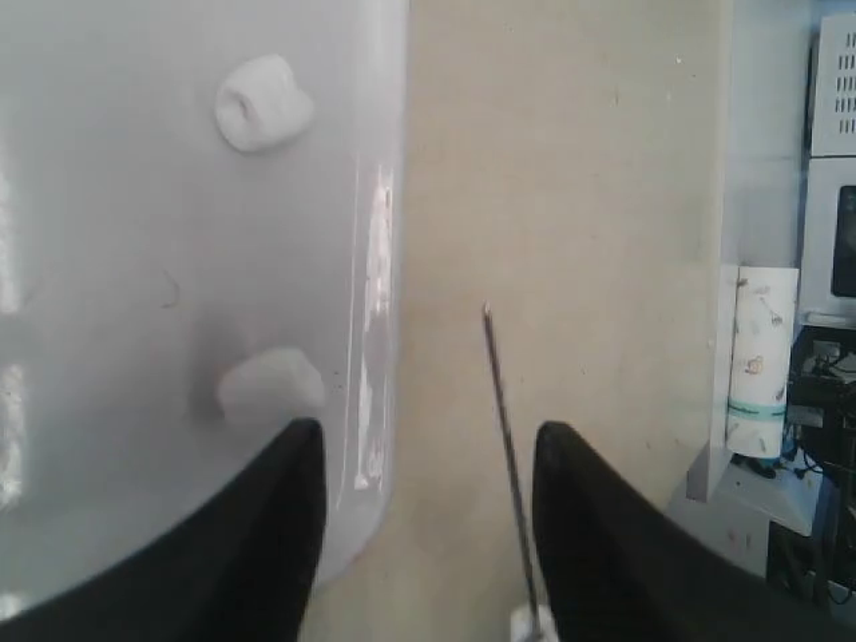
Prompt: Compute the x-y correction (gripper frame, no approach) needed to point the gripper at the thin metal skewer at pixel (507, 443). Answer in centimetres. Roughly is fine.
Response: Right: 4 cm, down: 13 cm

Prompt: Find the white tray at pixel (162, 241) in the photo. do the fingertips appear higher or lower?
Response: Lower

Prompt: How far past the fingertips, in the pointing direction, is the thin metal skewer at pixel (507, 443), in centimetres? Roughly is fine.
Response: 21 cm

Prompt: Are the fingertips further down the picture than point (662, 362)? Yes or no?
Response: Yes

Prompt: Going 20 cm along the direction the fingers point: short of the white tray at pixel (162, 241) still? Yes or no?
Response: No

